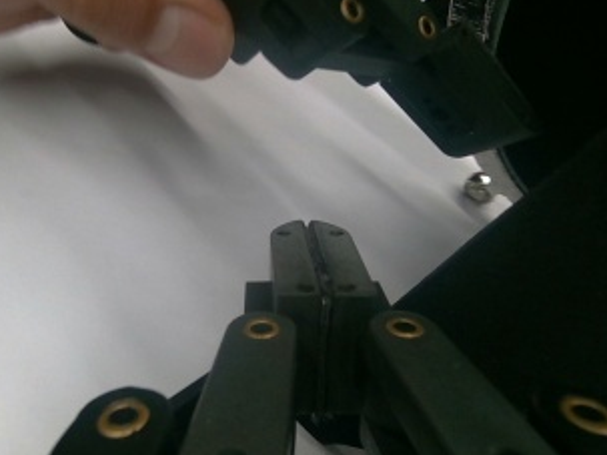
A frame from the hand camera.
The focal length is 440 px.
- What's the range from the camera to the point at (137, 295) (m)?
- Approx. 0.118 m.
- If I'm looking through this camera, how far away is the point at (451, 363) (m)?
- Approx. 0.062 m.
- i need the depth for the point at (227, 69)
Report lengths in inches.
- Approx. 7.3 in.
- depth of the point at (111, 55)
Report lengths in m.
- Approx. 0.174 m.
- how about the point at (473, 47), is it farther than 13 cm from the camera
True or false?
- False.
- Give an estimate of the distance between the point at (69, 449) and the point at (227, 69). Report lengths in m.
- Approx. 0.166 m.
